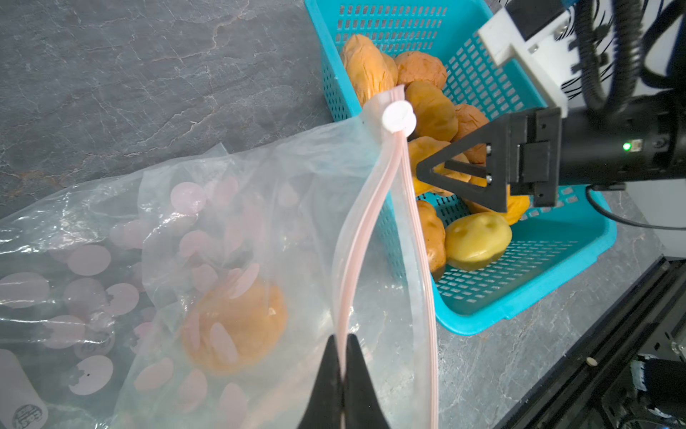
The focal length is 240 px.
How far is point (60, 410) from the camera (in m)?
0.174
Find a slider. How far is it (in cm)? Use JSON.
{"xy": [398, 117], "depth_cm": 12.4}
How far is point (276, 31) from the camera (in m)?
0.353
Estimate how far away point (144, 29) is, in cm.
29.8
